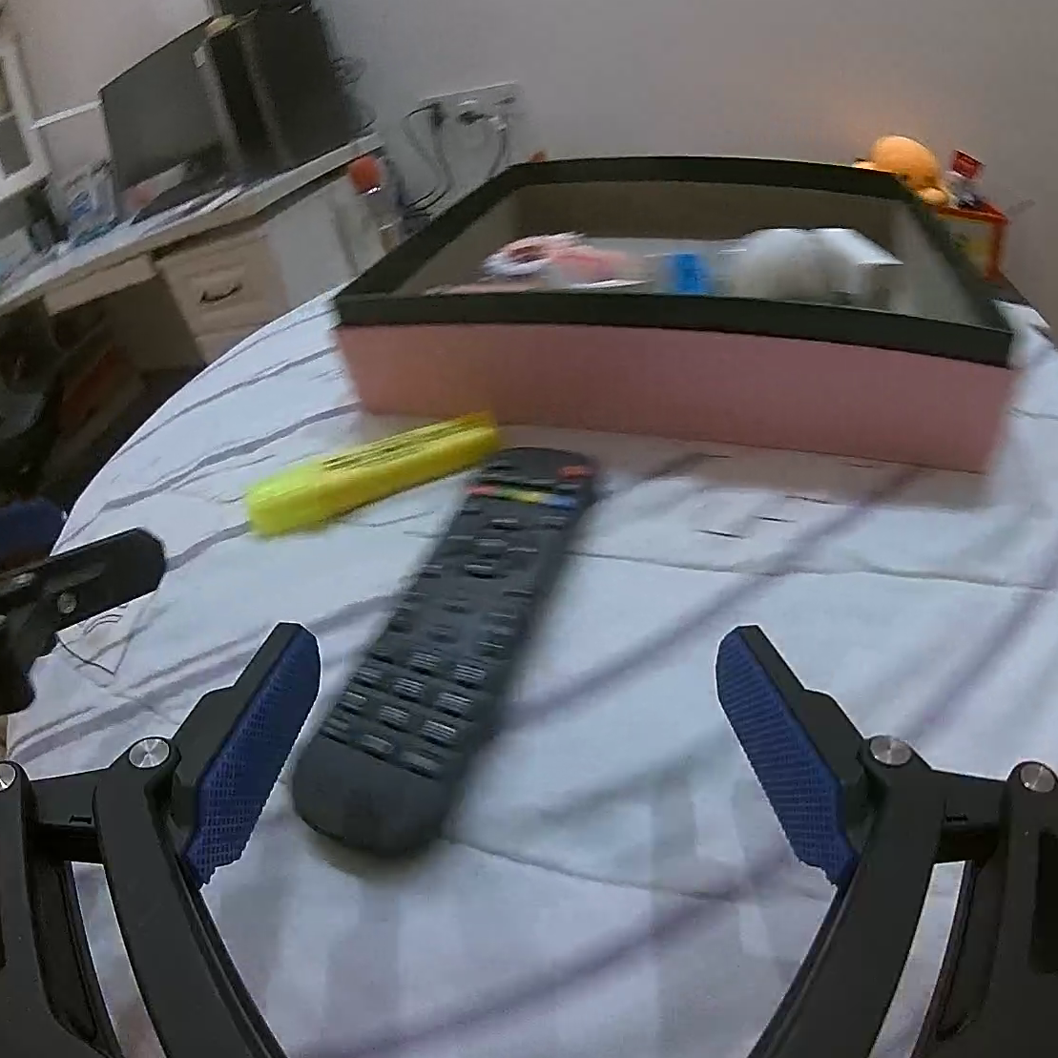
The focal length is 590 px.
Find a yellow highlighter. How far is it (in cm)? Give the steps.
Position in the image: (373, 473)
Endpoints: (248, 513), (497, 434)
Apparent size = √((497 - 248)² + (513 - 434)²) = 261 px
Real size ≈ 10.2 cm
Depth = focal length × real size / apparent size = 590 × 10.2 / 261 = 23.1 cm
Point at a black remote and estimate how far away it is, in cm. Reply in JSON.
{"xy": [468, 635], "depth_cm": 15.4}
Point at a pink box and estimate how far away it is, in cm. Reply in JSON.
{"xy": [669, 387], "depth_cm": 20.8}
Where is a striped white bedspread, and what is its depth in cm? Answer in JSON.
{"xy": [860, 635], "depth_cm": 14.0}
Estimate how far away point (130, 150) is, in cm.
122.2
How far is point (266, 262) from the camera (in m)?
0.965
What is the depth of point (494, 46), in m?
1.049
